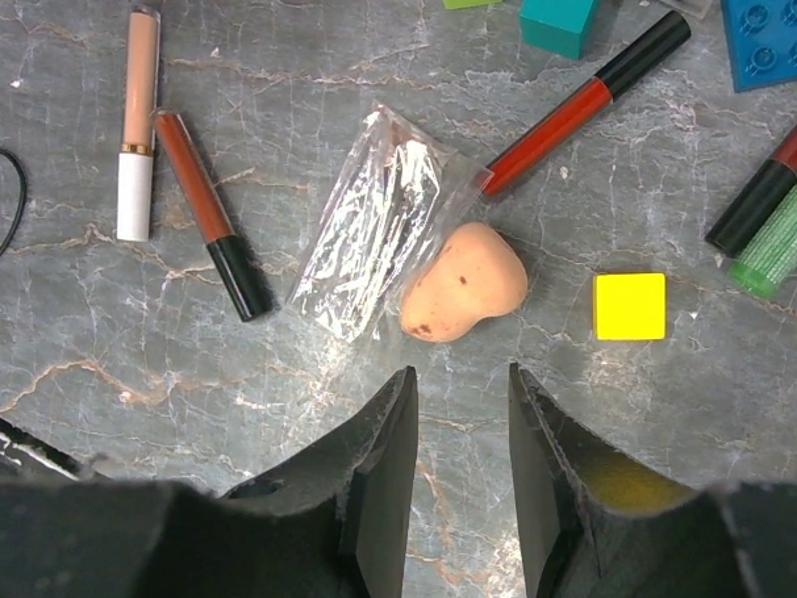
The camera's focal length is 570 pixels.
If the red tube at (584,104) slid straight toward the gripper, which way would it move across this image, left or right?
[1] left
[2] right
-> [1]
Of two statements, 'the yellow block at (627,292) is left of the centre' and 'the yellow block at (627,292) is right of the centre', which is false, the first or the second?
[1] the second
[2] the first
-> [2]
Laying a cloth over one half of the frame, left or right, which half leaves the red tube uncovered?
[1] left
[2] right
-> [1]
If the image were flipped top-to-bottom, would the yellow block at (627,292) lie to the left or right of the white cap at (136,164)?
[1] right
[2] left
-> [1]
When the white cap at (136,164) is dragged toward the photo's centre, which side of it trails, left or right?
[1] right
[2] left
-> [2]
